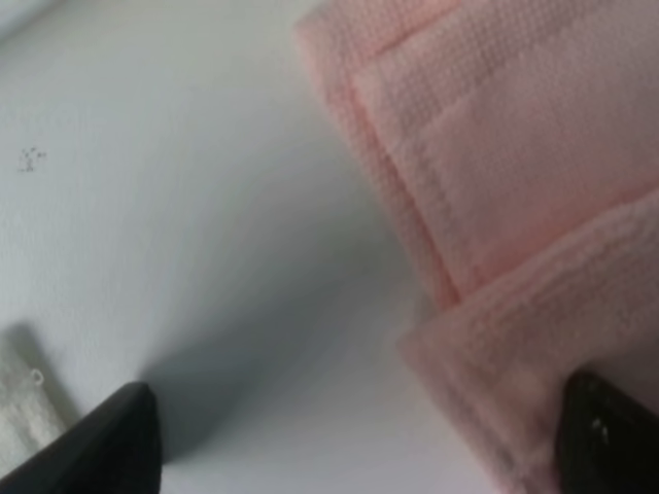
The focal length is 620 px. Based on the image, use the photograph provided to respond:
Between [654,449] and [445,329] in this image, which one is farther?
[445,329]

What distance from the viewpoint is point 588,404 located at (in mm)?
99

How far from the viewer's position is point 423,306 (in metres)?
0.12

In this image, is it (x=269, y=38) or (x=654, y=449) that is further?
(x=269, y=38)

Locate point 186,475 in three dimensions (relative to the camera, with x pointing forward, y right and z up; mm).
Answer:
(123, -28, -45)

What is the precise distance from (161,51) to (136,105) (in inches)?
0.39

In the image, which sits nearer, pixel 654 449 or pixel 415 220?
pixel 654 449

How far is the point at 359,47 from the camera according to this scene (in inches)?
4.29

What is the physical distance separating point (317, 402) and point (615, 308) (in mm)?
58

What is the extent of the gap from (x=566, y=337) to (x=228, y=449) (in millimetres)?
67

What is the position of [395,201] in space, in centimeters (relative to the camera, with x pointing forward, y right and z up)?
(11.6, 1.2, 0.8)

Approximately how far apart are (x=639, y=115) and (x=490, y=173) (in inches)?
1.07

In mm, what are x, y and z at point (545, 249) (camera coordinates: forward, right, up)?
(113, 39, -1)

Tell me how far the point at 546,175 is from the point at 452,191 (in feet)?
0.05

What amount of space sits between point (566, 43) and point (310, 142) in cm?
4.7

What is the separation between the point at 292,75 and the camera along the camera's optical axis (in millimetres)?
110

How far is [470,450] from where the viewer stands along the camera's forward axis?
0.13m

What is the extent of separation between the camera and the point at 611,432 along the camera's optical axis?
9.3 centimetres

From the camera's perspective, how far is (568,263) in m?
0.11

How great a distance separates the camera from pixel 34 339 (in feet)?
0.38

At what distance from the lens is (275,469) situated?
12.6cm
